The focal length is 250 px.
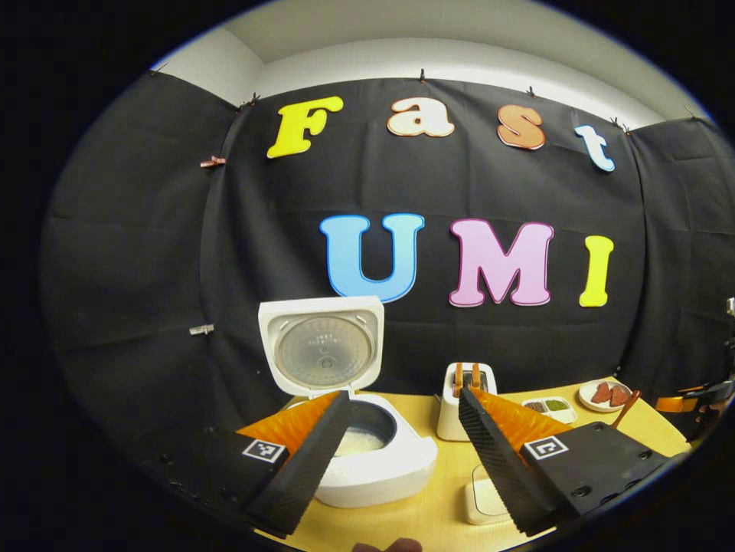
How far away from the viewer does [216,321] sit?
32.40 inches

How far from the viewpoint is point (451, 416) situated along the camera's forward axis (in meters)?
0.430

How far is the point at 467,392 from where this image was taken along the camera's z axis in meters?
0.124

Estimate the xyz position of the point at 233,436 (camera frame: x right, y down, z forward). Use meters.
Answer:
(-0.059, 0.075, 0.070)

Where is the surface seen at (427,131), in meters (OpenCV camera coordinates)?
(0.188, -0.564, 0.686)

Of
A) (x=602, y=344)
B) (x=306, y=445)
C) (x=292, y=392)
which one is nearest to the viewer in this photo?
(x=306, y=445)

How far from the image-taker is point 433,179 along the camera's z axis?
0.700 m

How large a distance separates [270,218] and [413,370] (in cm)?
76.3

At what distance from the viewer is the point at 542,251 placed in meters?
0.631

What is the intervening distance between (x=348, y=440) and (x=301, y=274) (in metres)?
0.578

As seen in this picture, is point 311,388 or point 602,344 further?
point 602,344

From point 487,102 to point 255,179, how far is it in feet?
3.073

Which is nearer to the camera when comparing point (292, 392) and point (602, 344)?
point (292, 392)

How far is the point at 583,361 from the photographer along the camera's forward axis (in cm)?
60.9

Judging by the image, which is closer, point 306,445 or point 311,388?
point 306,445

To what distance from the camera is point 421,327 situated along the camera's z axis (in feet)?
2.425

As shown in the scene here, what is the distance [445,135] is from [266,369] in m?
1.173

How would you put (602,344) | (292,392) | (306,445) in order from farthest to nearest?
(602,344) → (292,392) → (306,445)

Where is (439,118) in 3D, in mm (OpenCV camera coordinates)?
(231, -637, 673)

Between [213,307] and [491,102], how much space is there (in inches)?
54.76

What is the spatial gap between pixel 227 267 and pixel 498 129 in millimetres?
1143

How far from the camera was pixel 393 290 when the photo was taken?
74.7 centimetres

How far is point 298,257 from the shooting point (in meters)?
0.788
